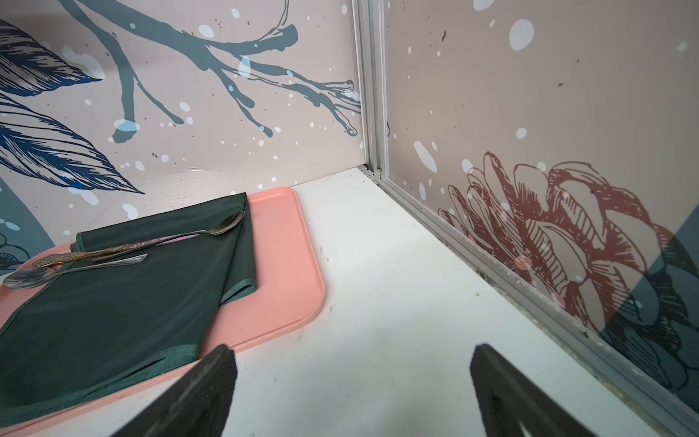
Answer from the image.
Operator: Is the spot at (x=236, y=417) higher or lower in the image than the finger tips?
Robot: In the image, the spot at (x=236, y=417) appears lower than the finger tips.
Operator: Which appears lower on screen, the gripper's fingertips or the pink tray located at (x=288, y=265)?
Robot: In the photo, the gripper's fingertips appear lower than the pink tray located at (x=288, y=265).
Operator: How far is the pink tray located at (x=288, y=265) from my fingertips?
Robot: About 21.1 centimetres straight-line.
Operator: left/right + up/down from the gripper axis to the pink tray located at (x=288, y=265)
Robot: It's 7.4 centimetres to the left and 9.1 centimetres down in the gripper's frame.
